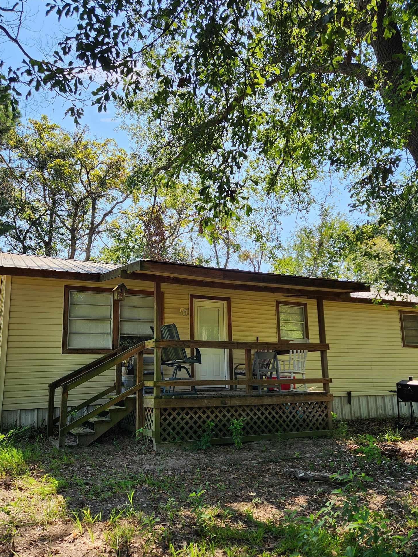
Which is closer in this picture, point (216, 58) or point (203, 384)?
point (216, 58)

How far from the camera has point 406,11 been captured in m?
4.40

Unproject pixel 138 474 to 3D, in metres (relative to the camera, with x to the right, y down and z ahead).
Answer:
(-0.91, 2.53, 5.37)

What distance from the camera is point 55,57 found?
447cm

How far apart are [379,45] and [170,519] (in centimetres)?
739

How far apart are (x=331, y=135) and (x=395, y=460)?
6.22m

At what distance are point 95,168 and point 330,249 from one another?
1577 centimetres

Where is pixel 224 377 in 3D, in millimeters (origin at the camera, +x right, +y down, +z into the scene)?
(393, 2470, 10467)

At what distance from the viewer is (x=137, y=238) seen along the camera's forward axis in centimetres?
2354

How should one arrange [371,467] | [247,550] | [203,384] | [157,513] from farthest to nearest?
[203,384] > [371,467] > [157,513] > [247,550]

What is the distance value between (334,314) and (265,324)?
2413mm

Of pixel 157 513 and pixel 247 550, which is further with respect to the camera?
pixel 157 513

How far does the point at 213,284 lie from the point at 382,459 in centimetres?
480

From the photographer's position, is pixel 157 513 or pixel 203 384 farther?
pixel 203 384

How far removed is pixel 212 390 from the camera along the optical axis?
10030 mm

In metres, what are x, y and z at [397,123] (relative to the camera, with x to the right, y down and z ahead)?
(2.51, -2.05, 5.74)

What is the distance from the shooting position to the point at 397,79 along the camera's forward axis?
258 inches

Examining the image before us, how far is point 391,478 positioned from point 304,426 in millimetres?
3141

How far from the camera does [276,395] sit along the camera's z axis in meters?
8.56

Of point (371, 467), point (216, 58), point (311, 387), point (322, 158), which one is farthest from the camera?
point (311, 387)

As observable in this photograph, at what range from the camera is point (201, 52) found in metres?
5.06

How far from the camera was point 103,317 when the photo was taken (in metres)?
9.51

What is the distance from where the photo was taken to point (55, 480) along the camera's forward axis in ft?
16.1
